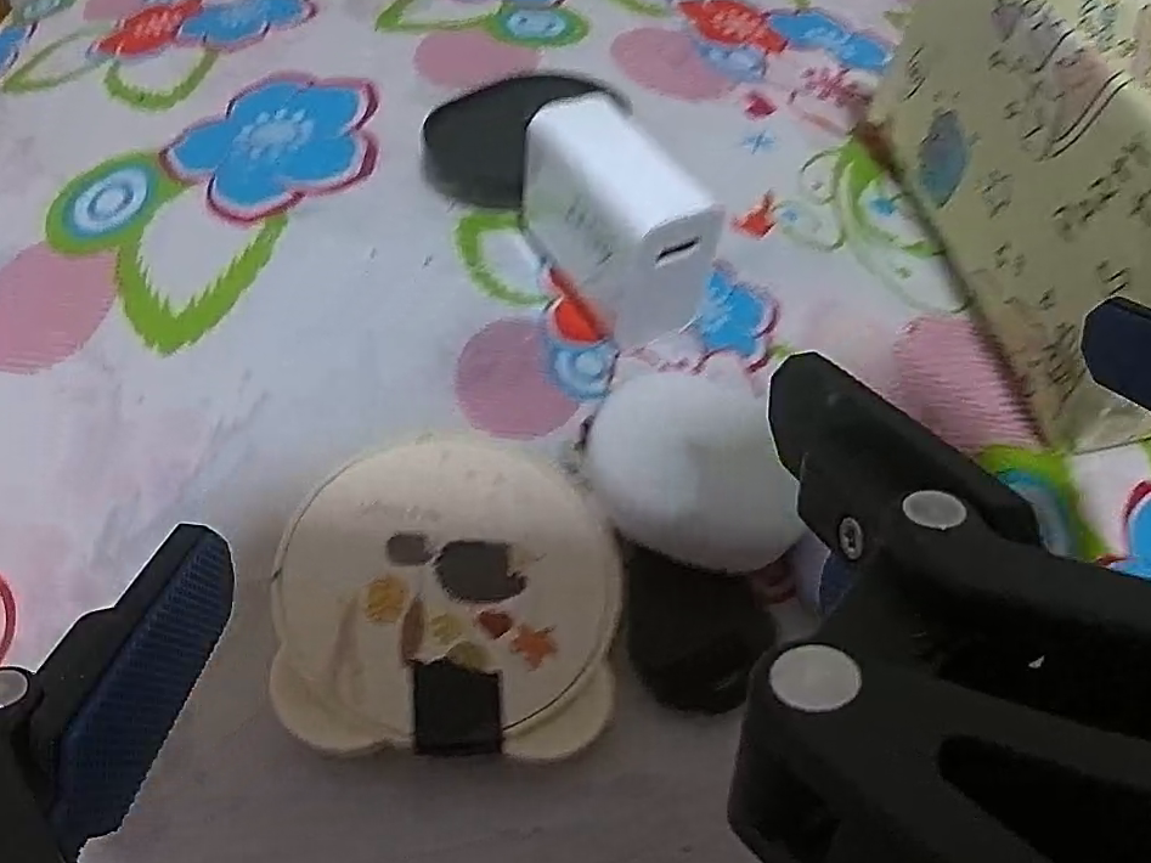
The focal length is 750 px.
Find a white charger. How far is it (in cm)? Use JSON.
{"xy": [618, 216], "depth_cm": 17.9}
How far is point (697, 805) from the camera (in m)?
0.126
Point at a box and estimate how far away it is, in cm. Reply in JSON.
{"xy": [1049, 107], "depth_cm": 16.9}
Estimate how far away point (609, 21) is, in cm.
33.9
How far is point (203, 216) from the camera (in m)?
0.237
